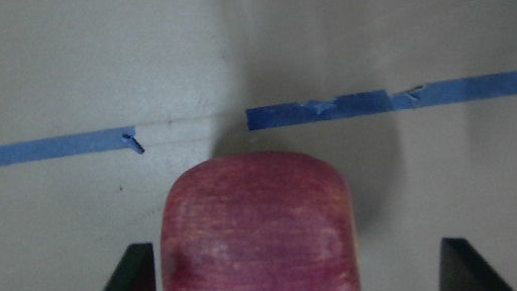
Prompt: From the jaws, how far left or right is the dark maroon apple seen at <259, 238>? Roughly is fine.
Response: Left: 12 mm.

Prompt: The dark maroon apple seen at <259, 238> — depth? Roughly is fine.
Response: About 142 mm.

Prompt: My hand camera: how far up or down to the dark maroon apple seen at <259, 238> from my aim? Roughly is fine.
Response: Up: 13 mm.

